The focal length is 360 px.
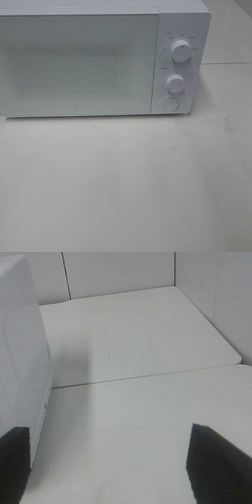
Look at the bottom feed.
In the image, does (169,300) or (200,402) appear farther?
(169,300)

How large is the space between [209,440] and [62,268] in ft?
2.621

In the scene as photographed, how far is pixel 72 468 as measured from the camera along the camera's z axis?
14.86 inches

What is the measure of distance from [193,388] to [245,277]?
164 mm

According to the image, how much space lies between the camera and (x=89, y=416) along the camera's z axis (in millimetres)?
454

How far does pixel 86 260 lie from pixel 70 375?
38.3 cm

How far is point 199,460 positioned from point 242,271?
0.442 meters

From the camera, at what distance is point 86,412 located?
46.2 centimetres

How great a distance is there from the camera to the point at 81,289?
86.6 centimetres

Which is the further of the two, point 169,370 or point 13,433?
point 169,370

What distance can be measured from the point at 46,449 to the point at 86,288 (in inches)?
21.58

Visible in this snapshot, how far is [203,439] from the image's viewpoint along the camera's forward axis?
0.108m

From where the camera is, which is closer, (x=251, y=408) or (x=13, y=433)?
(x=13, y=433)

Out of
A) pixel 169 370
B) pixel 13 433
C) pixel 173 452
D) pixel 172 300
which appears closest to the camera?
pixel 13 433

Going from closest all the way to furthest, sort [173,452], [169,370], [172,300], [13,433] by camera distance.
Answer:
[13,433] → [173,452] → [169,370] → [172,300]

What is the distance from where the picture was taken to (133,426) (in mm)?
428

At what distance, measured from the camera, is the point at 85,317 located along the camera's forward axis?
76.1 centimetres

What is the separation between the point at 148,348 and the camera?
0.608 meters

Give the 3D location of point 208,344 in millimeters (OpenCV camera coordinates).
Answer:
(133, -55, 592)

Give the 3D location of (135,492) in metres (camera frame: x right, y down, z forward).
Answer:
(0.009, 0.109, 0.344)

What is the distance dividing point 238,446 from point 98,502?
157 mm

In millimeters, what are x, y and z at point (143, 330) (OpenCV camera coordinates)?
(33, -89, 674)

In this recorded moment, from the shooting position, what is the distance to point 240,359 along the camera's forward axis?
53.8cm
